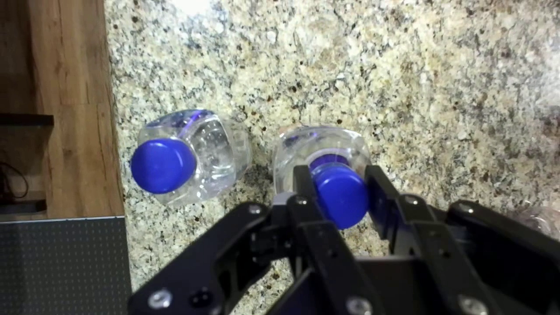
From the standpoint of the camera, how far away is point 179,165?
17.4 cm

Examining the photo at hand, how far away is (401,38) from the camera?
1.107 ft

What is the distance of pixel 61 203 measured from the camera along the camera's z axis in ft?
4.03

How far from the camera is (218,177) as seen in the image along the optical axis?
22.2 centimetres

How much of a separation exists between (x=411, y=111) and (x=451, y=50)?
0.07 m

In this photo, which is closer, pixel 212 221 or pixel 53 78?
pixel 212 221

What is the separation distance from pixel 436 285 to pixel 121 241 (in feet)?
4.46

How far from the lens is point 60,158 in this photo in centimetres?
121.4

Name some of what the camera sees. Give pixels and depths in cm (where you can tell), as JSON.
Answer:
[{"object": "blue bottle cap", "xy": [343, 198], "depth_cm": 15.5}, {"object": "clear plastic bottle", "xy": [321, 136]}]

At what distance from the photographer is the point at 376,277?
0.09 m

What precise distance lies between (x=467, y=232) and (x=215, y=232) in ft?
0.29

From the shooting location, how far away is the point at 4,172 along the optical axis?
48.13 inches

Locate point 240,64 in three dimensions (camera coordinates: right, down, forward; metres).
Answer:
(-0.044, -0.100, 0.341)

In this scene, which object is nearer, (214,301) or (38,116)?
(214,301)

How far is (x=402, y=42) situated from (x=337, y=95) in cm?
8.6

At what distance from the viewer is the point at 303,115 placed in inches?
13.61

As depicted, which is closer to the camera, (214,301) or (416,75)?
(214,301)

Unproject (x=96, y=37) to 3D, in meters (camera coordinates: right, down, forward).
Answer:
(-0.673, -0.441, 1.168)
